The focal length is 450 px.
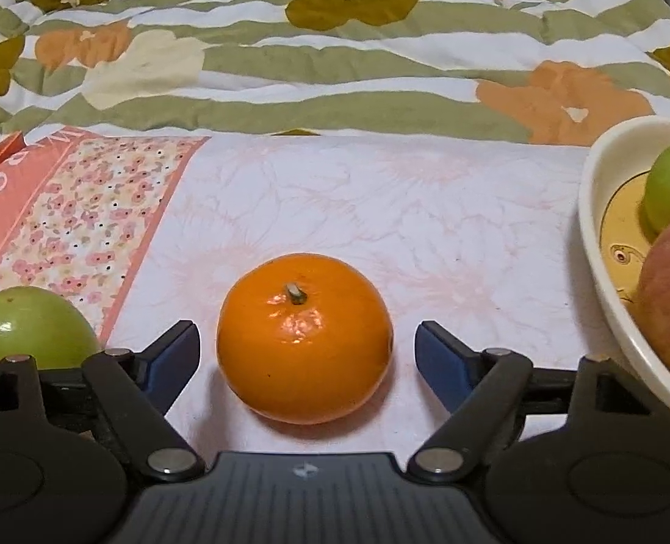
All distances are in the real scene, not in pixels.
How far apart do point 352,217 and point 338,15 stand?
0.638 m

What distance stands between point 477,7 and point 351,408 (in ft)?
2.349

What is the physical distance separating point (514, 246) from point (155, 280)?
6.81 inches

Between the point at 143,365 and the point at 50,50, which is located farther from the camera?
the point at 50,50

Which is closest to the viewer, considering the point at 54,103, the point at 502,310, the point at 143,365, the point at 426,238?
the point at 143,365

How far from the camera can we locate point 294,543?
0.046 m

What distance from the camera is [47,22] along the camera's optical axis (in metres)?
0.842

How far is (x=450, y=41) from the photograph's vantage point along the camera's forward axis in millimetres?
625

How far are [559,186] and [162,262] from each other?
8.40 inches

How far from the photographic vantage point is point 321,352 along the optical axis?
0.130 m

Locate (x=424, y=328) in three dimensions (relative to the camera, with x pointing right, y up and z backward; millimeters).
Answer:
(27, -17, -135)

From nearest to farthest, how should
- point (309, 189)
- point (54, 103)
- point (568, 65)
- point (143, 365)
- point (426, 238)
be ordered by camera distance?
point (143, 365) < point (426, 238) < point (309, 189) < point (568, 65) < point (54, 103)

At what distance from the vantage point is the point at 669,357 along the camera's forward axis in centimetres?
12.5

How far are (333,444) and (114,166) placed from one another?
0.222 metres

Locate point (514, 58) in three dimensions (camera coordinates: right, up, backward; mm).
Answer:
(279, 316, -600)

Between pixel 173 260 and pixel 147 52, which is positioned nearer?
pixel 173 260

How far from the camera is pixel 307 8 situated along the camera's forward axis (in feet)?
2.420

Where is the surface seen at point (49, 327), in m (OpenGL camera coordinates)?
(-0.096, -0.021, -0.132)

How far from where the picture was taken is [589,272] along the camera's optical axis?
0.625 ft

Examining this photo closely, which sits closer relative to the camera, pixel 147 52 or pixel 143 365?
pixel 143 365

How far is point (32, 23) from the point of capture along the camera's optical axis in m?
0.856

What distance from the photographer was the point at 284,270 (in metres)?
0.135

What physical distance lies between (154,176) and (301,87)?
42.2cm
